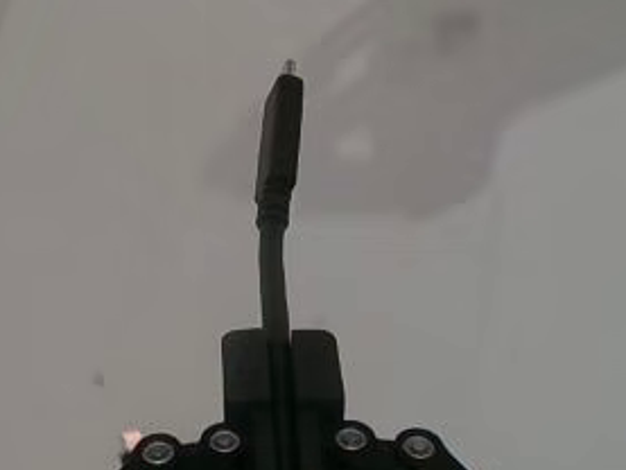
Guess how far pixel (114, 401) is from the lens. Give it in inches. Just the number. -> 14.0
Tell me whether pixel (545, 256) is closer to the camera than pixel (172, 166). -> Yes
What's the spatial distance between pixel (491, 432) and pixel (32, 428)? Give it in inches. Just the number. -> 8.2
